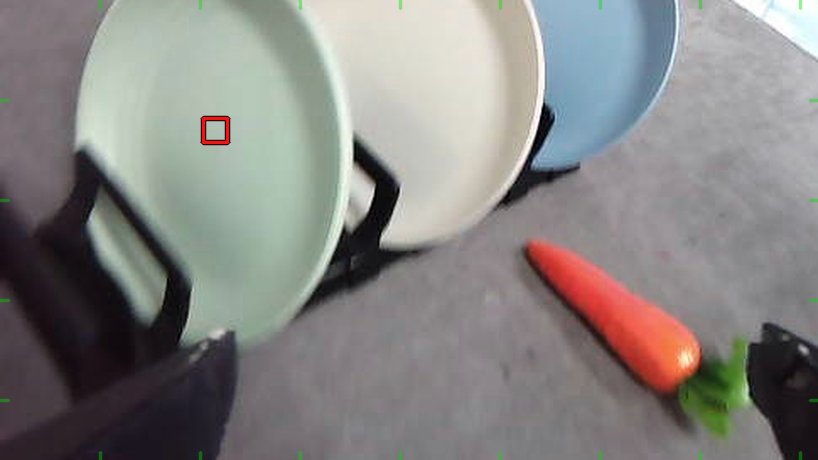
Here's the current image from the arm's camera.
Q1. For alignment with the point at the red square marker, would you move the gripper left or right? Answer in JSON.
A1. {"value": "left"}

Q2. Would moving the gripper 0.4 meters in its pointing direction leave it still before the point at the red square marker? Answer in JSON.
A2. {"value": false}

